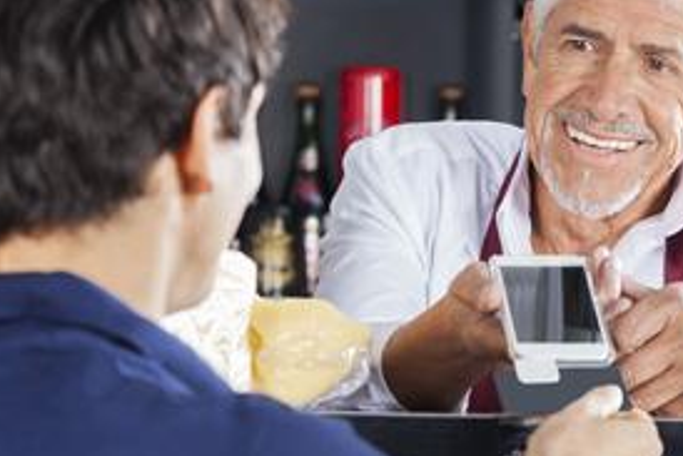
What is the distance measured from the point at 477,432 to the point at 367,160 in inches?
35.6

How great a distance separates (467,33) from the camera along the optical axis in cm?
404

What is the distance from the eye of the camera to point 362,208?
2.10 metres

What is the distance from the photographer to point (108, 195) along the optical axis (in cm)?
91

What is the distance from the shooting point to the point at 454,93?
389cm

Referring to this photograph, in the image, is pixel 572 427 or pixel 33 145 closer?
pixel 33 145

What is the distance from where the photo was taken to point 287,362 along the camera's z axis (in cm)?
144

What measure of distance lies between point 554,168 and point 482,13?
1952 mm

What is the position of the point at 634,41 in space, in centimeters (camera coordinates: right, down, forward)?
(28, -18, 196)

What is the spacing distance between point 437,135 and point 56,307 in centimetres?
131

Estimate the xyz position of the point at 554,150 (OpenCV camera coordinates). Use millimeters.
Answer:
(209, -76, 2005)

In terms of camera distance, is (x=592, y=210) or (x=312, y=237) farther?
(x=312, y=237)

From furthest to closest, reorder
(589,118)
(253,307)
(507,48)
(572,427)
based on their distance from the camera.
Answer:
(507,48), (589,118), (253,307), (572,427)

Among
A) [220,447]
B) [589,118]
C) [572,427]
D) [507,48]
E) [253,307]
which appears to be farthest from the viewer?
[507,48]

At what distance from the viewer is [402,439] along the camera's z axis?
49.8 inches

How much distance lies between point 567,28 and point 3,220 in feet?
3.78

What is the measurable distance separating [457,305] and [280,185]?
8.08 ft

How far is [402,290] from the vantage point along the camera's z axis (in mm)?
2021

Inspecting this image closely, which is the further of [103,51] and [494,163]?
[494,163]

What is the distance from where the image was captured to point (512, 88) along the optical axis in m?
3.80

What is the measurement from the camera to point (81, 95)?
883 millimetres

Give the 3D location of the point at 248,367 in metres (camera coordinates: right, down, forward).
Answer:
(-0.07, 0.10, 1.42)

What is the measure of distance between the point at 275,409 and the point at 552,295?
1.56ft
